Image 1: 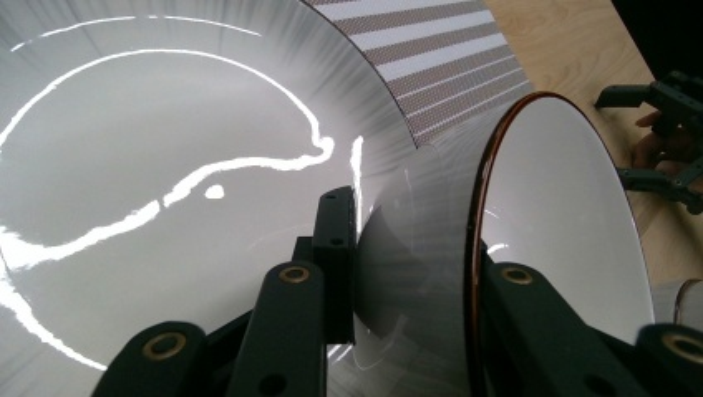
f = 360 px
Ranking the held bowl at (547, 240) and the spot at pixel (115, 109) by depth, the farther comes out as the held bowl at (547, 240).
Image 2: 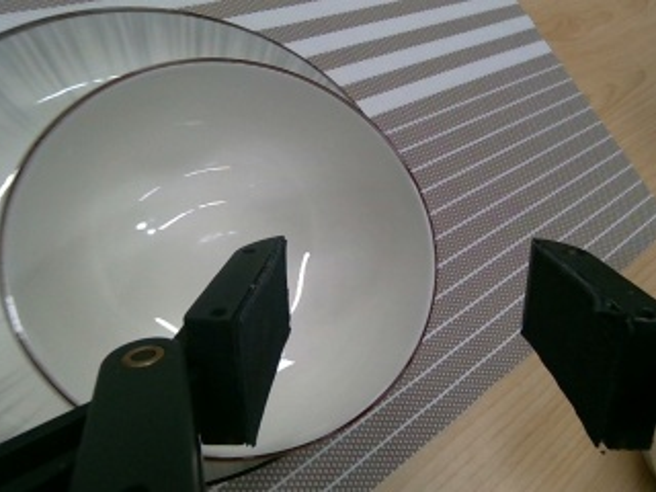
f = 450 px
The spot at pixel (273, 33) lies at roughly 9.5 inches from the camera.
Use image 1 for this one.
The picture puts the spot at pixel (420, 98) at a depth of 9.0 inches.
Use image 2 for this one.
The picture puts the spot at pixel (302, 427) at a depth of 6.1 inches.
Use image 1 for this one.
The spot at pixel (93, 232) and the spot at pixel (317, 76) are 4.4 inches apart.
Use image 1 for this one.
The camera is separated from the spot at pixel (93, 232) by 4.7 inches.
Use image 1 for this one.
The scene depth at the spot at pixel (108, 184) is 4.9 inches.
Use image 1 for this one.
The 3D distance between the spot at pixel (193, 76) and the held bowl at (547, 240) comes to 6.9 inches.
